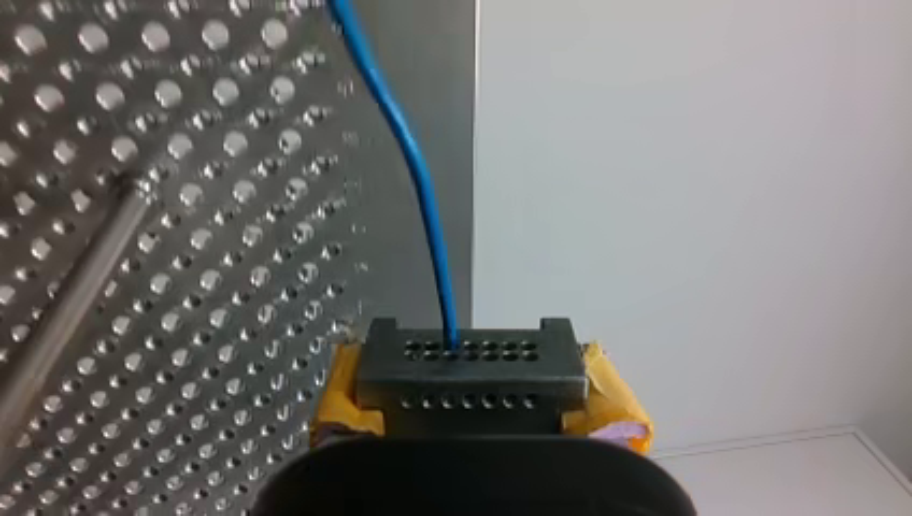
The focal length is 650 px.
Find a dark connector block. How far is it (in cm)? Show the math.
Position in the image: (495, 388)
Edges: (358, 377), (586, 377)
Span in pixels = 586 − 358 = 228 px
Actual span ≈ 4.1 cm
Distance = focal length × actual span ÷ span in pixels = 650 × 4.1 ÷ 228 = 11.7 cm
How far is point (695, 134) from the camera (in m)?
0.997
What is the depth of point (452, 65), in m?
0.246
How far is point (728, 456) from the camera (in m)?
1.377
